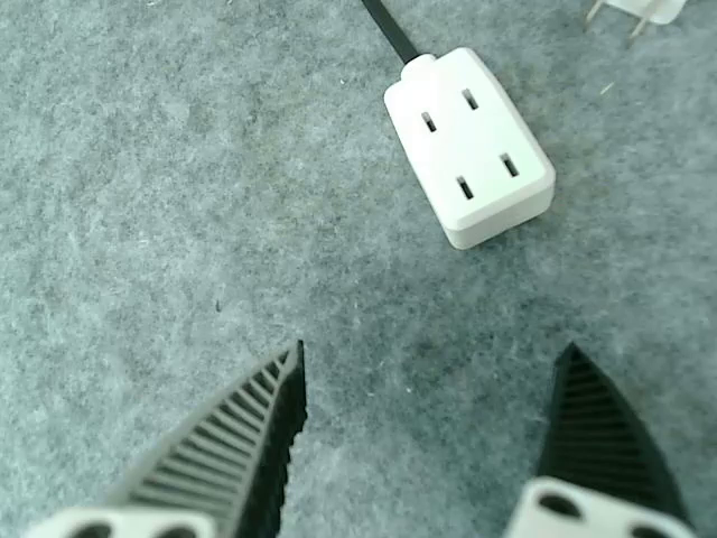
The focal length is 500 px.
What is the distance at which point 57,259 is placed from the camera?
0.629 feet

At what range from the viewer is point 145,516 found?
0.07 m

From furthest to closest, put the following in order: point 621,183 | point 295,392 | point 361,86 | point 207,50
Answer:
point 207,50 → point 361,86 → point 621,183 → point 295,392

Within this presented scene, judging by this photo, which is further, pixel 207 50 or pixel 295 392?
pixel 207 50

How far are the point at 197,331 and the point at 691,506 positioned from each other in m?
0.14

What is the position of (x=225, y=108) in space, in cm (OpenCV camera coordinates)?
(-4.6, -5.8, 18.0)

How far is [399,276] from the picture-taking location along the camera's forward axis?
0.15 meters

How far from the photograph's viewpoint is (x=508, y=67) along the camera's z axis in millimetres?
151

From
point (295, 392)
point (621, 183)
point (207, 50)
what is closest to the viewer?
point (295, 392)

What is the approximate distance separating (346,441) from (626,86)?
0.415 feet

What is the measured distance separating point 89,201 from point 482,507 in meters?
0.17

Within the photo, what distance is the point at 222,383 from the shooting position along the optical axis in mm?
162

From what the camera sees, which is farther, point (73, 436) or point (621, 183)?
point (73, 436)

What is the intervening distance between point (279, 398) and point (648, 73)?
129 mm

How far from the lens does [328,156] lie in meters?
0.16

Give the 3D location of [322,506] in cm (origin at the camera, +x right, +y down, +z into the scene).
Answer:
(-1.0, 6.8, 14.5)

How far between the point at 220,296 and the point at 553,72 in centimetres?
12.4

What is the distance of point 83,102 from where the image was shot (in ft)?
0.67

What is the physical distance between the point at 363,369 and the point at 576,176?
8.1cm

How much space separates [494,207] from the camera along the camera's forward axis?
0.12m

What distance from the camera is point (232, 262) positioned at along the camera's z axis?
16.9cm

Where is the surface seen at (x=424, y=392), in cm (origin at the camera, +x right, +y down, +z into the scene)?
(1.9, 3.4, 14.2)

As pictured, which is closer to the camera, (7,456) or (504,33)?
(504,33)
